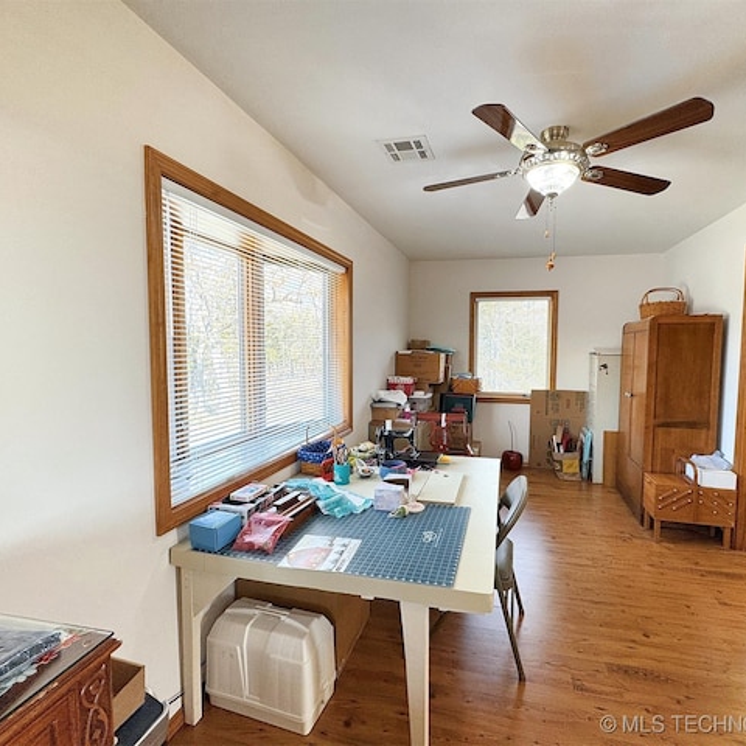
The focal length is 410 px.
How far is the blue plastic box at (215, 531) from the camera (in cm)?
146.9
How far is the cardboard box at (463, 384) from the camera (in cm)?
464.8
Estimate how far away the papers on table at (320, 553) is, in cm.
144.0
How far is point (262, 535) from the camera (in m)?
1.51
